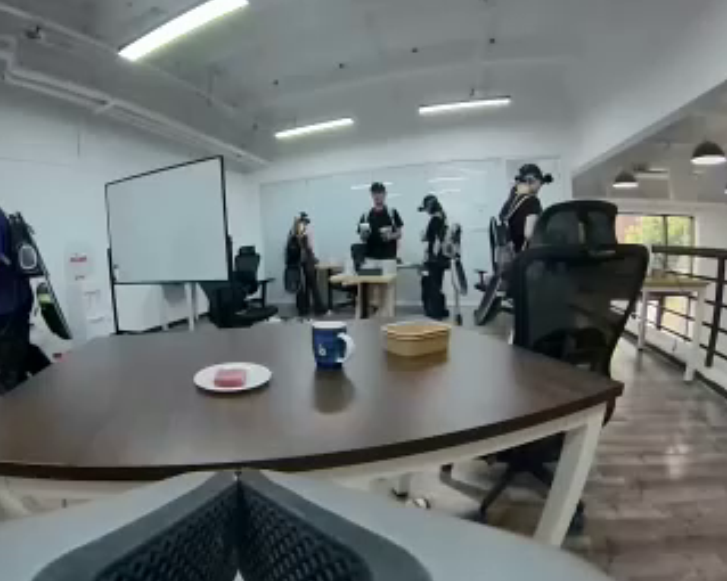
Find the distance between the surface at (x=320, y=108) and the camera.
20.1ft
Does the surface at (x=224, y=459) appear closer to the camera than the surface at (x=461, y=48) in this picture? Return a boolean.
true
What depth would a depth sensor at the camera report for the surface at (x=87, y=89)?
7.9ft
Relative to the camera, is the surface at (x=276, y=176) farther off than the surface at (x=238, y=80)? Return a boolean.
true
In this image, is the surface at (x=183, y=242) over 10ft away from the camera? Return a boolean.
false
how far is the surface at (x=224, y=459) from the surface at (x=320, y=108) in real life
22.4ft
